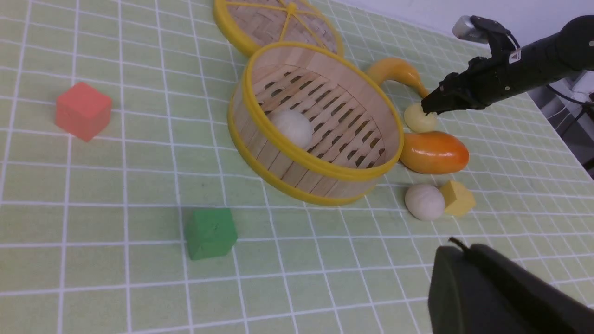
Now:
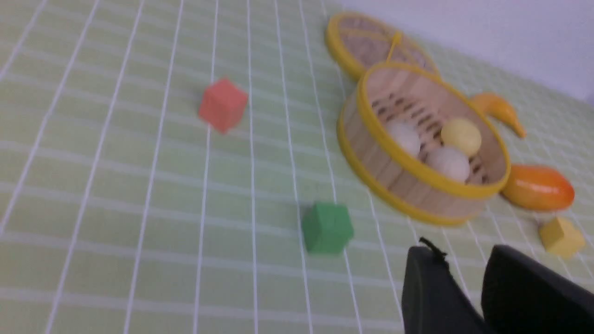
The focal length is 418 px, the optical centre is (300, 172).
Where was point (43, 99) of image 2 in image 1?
out of view
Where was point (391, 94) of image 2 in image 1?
[287, 72]
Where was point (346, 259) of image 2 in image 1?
[234, 257]
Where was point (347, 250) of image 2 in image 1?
[236, 248]
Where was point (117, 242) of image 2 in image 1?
out of view
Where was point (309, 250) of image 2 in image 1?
[191, 257]
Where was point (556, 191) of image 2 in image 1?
[450, 155]
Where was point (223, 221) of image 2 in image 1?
[90, 242]
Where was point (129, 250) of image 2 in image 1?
out of view
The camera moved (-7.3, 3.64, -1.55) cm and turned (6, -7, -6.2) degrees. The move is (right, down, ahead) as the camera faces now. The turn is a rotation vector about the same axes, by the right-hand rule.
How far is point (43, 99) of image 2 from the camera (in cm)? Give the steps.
In image 1: out of view, so can't triangulate
Estimated depth ≈ 40.0 cm
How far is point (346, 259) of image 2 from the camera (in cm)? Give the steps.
In image 1: (234, 257)
Lens distortion: small
Corrected for the turn = (234, 257) rotated by (-6, 7, 6.2) degrees = (273, 297)
Parallax in x = 273 − 346 = -73 px
Pixels from centre = 273 − 300 = -27 px
Depth = (focal length × move right − pixels from centre × move ahead) / parallax = (418 × (-7.3) − (-27) × (-1.55)) / (-73) = (-3051.4 − 41.85) / (-73) = -3093.25 / (-73) = 42.4 cm
